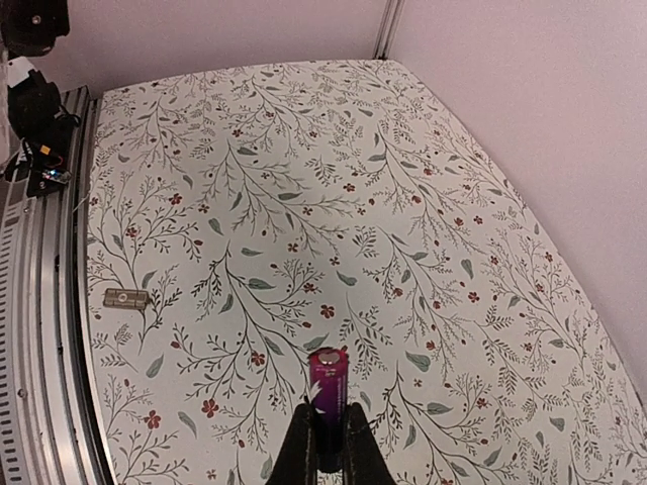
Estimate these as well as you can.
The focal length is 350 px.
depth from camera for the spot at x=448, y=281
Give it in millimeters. 437mm
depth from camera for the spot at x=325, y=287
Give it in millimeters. 405mm
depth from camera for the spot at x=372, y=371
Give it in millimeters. 356mm
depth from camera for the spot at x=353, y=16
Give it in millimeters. 720mm
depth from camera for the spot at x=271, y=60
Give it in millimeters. 743mm
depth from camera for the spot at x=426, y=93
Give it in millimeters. 715mm
